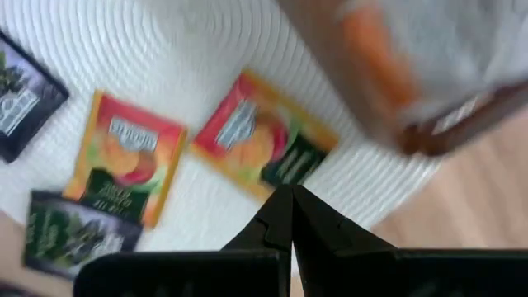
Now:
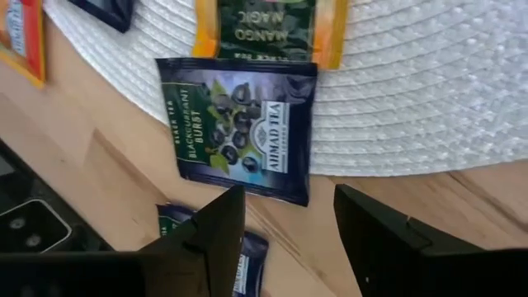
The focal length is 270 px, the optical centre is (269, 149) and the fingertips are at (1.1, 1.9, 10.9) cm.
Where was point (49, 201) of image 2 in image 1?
out of view
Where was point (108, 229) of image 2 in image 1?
out of view
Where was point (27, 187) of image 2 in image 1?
out of view
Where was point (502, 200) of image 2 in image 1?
out of view
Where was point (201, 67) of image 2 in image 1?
[68, 203]
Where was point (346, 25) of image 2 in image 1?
[162, 209]
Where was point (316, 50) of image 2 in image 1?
[144, 217]
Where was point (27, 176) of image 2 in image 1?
out of view
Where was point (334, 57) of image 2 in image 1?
[154, 221]
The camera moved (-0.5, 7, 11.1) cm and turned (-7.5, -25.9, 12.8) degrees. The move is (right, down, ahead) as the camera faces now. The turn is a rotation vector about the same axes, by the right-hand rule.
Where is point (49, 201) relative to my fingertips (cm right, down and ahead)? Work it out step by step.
In image 1: out of view, so can't triangulate
Estimated depth ≈ 21.5 cm
Right of the camera ≈ -17.8 cm
Down from the camera ≈ 4.3 cm
From the fingertips = (right, down, depth) - fingertips = (-17.8, 4.3, 21.5) - (1.1, 1.9, 10.9) = (-18.9, 2.4, 10.6) cm
Between the fingers? no
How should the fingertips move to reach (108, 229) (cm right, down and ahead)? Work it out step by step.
In image 1: out of view, so can't triangulate
Estimated depth ≈ 21.9 cm
Right of the camera ≈ -13.2 cm
Down from the camera ≈ 6.6 cm
From the fingertips = (right, down, depth) - fingertips = (-13.2, 6.6, 21.9) - (1.1, 1.9, 10.9) = (-14.3, 4.7, 11.0) cm
Between the fingers? no
